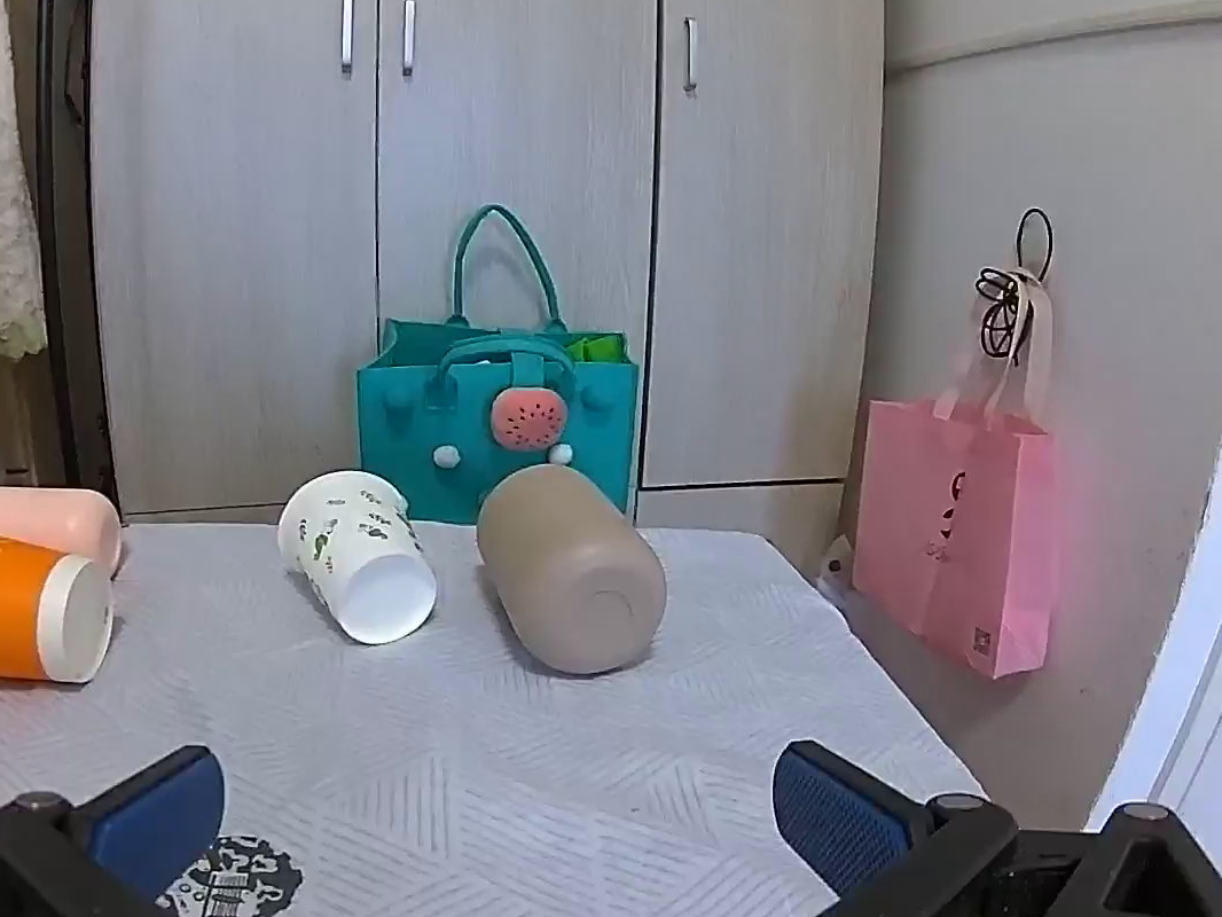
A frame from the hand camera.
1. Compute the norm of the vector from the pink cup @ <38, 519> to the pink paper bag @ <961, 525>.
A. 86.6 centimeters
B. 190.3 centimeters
A.
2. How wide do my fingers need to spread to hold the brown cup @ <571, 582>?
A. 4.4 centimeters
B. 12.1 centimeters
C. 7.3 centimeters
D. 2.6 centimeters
C.
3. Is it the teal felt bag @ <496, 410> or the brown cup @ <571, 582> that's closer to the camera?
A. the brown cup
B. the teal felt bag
A.
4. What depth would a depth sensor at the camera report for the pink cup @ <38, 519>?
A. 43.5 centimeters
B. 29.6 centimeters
A.
